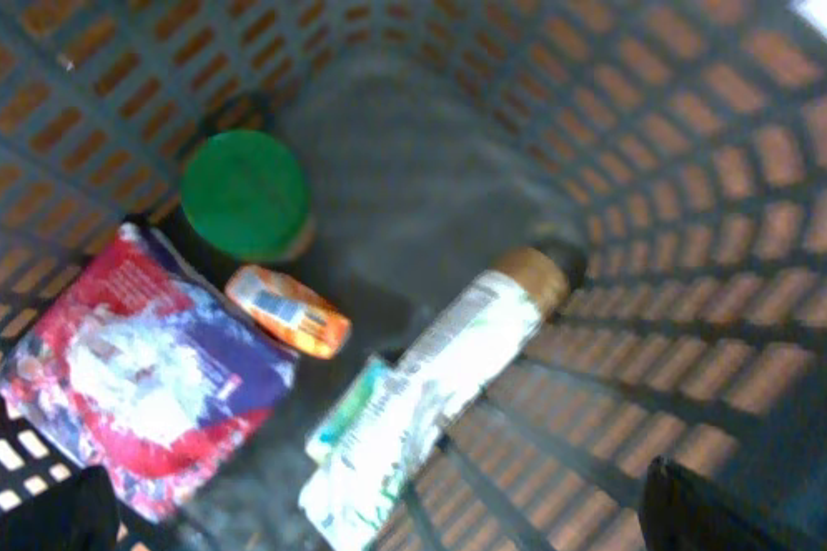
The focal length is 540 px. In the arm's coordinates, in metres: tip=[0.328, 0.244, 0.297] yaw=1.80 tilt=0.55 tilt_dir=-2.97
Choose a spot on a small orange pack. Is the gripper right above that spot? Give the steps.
Small orange pack: pixel (285, 310)
Where the gripper would land: (366, 394)
Offset right in the image ~ -0.048 m
Offset up in the image ~ 0.049 m
Image right, in the arm's axes = (cos(yaw), sin(yaw)) = (cos(1.80), sin(1.80)) = (-0.227, 0.974)
Image up, in the arm's axes = (-sin(yaw), cos(yaw)) = (-0.974, -0.227)
Move = offset right * image right + offset up * image up = -0.048 * (-0.227, 0.974) + 0.049 * (-0.974, -0.227) = (-0.037, -0.058) m
Goal = tip + move = (0.328, 0.244) + (-0.037, -0.058) = (0.291, 0.186) m
Length of the move = sqrt((-0.037)**2 + (-0.058)**2) = 0.069 m
Lined up (within 0.02 m)? 0.069 >= 0.02, so no
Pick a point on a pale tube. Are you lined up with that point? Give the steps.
Pale tube: pixel (430, 408)
Where the gripper would land: (366, 394)
Offset right in the image ~ 0.036 m
Offset up in the image ~ -0.006 m
Image right, in the arm's axes = (cos(yaw), sin(yaw)) = (cos(1.80), sin(1.80)) = (-0.227, 0.974)
Image up, in the arm's axes = (-sin(yaw), cos(yaw)) = (-0.974, -0.227)
Move = offset right * image right + offset up * image up = 0.036 * (-0.227, 0.974) + (-0.006) * (-0.974, -0.227) = (-0.002, 0.036) m
Goal = tip + move = (0.328, 0.244) + (-0.002, 0.036) = (0.326, 0.280) m
Length of the move = sqrt((-0.002)**2 + 0.036**2) = 0.036 m
Lined up (within 0.02 m)? 0.036 >= 0.02, so no
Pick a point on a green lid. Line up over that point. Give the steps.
Green lid: pixel (245, 195)
Where the gripper would land: (366, 394)
Offset right in the image ~ -0.068 m
Offset up in the image ~ 0.109 m
Image right, in the arm's axes = (cos(yaw), sin(yaw)) = (cos(1.80), sin(1.80)) = (-0.227, 0.974)
Image up, in the arm's axes = (-sin(yaw), cos(yaw)) = (-0.974, -0.227)
Move = offset right * image right + offset up * image up = -0.068 * (-0.227, 0.974) + 0.109 * (-0.974, -0.227) = (-0.091, -0.091) m
Goal = tip + move = (0.328, 0.244) + (-0.091, -0.091) = (0.237, 0.153) m
Length of the move = sqrt((-0.091)**2 + (-0.091)**2) = 0.129 m
Already lined up (within 0.02 m)? 0.129 >= 0.02, so no
